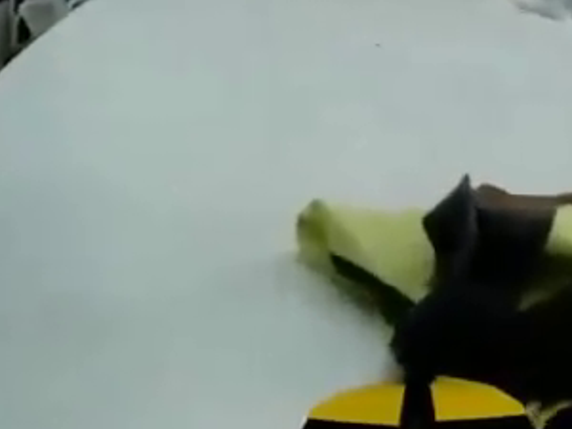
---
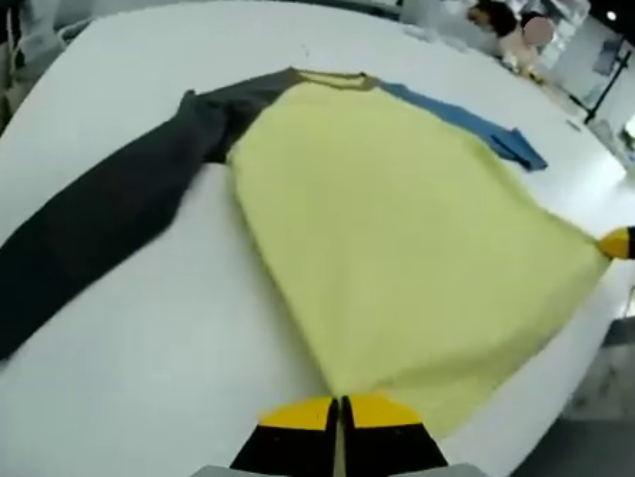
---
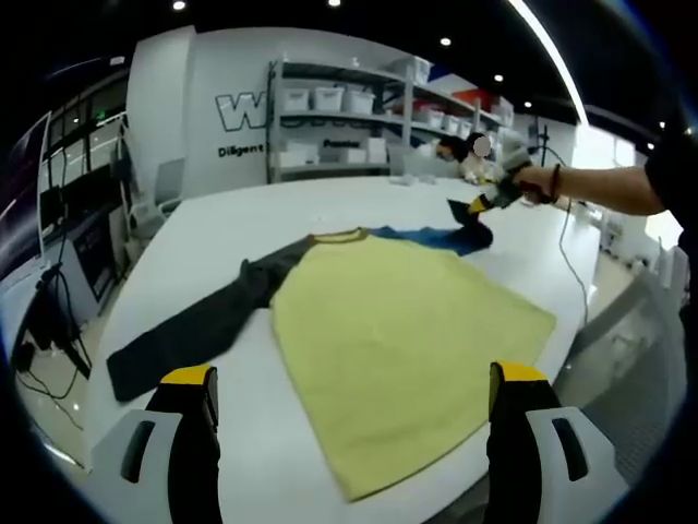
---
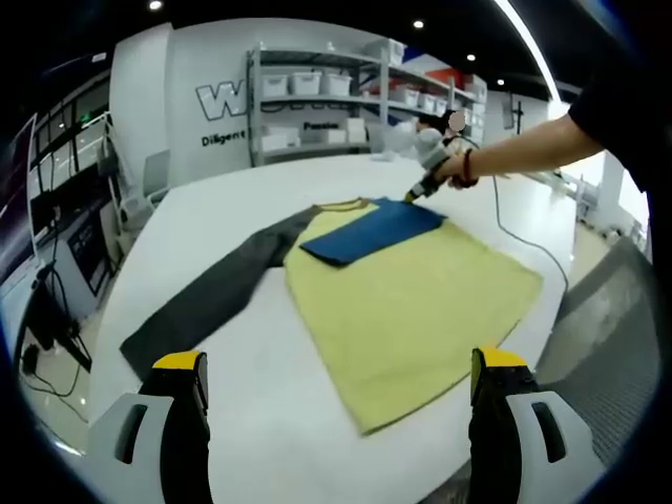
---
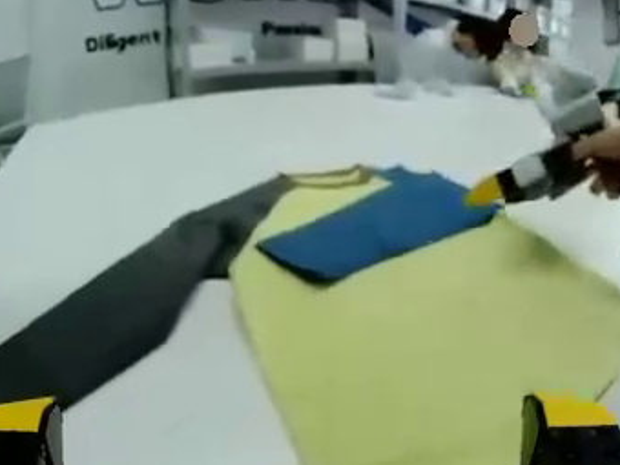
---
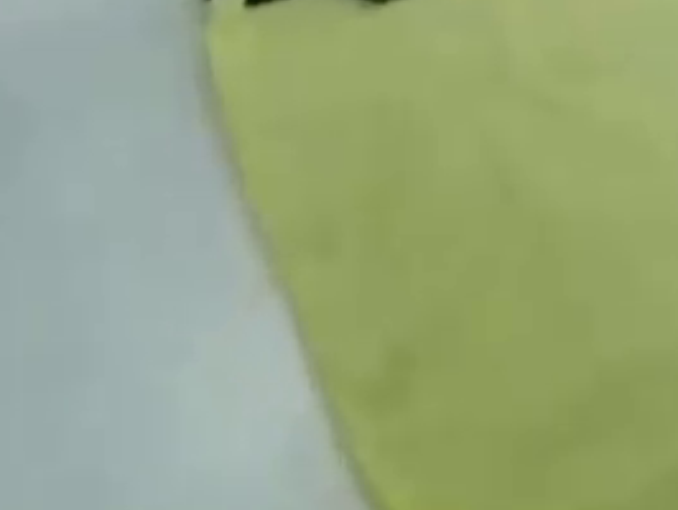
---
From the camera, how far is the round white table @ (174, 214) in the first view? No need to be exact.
~21 cm
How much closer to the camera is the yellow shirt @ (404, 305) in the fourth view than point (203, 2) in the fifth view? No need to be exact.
205 cm
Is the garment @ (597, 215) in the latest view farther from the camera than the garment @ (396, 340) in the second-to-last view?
no
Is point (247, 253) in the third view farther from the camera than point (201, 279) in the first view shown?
yes
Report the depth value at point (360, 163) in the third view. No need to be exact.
~240 cm
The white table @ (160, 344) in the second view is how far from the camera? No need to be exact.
~14 cm
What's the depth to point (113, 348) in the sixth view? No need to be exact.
~15 cm
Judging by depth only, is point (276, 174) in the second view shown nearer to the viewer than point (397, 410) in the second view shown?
no
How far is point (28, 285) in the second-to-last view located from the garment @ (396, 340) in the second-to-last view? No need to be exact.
~34 cm
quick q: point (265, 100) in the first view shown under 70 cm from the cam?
yes
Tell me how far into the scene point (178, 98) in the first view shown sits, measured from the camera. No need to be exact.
~31 cm
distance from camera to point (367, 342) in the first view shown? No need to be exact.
~15 cm
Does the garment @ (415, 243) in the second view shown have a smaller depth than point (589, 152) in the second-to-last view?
yes
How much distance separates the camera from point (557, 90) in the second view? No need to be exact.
~133 cm
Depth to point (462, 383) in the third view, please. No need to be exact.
~19 cm
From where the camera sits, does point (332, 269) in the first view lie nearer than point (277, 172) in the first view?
yes
